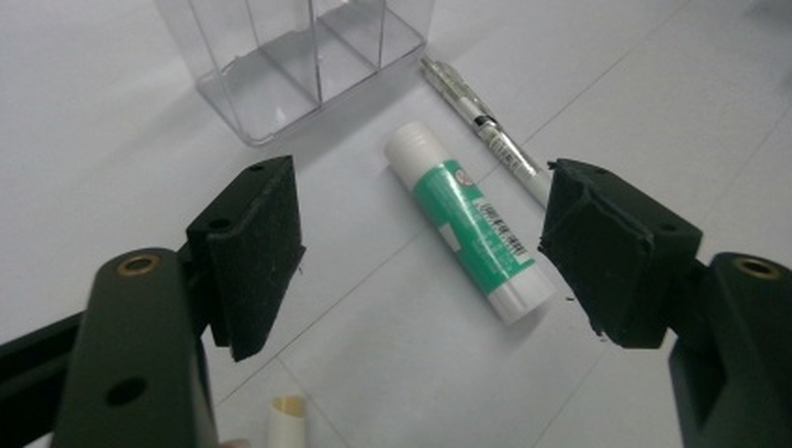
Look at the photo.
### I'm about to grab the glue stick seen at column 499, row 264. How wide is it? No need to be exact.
2 cm

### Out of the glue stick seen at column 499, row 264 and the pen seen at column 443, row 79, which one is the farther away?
the pen

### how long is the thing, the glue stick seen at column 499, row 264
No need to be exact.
10 cm

